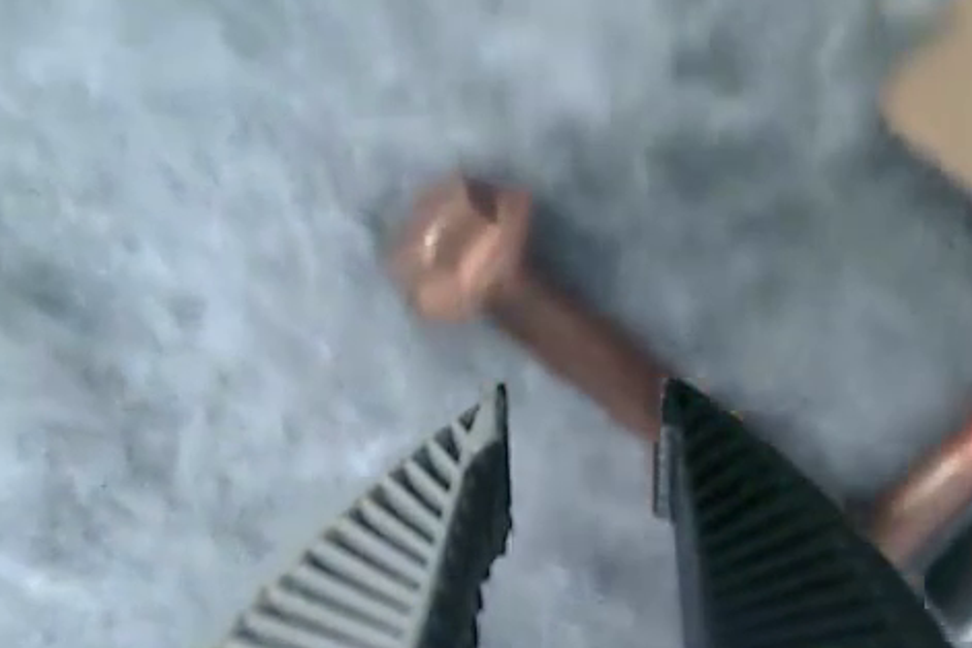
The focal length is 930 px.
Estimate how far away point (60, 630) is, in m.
0.15
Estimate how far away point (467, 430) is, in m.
0.12
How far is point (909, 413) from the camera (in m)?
0.13
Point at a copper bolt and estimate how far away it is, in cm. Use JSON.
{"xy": [510, 298], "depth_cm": 11.8}
